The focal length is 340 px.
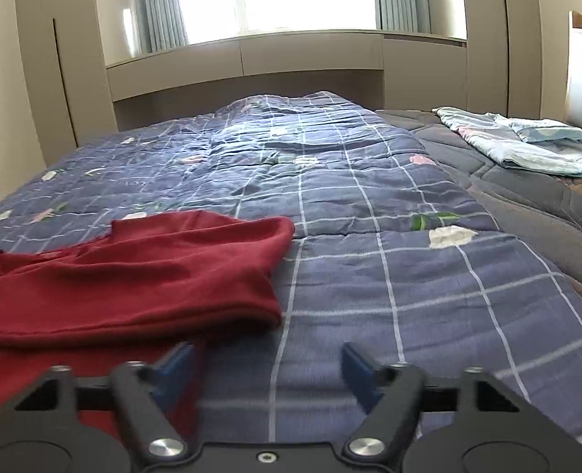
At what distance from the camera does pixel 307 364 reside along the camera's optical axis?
7.16 inches

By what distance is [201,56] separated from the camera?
150.2cm

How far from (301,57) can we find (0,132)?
5.309 feet

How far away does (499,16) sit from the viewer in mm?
1346

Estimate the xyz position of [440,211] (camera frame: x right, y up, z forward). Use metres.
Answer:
(0.159, 0.029, 0.342)

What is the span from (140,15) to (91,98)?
703mm

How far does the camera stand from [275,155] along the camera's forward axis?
548 millimetres

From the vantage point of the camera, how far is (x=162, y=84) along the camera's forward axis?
155.9 cm

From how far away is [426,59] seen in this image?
1.51 m

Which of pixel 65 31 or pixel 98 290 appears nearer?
pixel 98 290

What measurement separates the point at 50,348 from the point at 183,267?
0.389 ft

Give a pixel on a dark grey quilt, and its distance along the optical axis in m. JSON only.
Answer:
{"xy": [538, 207], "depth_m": 0.439}

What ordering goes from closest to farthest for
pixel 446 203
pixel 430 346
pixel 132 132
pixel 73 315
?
pixel 430 346 < pixel 73 315 < pixel 446 203 < pixel 132 132

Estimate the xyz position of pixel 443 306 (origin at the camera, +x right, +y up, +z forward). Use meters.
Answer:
(0.104, -0.046, 0.215)

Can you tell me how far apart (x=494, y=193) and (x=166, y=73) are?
1.61 metres

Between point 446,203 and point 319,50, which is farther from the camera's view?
point 319,50

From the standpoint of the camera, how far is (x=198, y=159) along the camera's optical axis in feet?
2.10

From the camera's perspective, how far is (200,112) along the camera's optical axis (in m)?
1.85
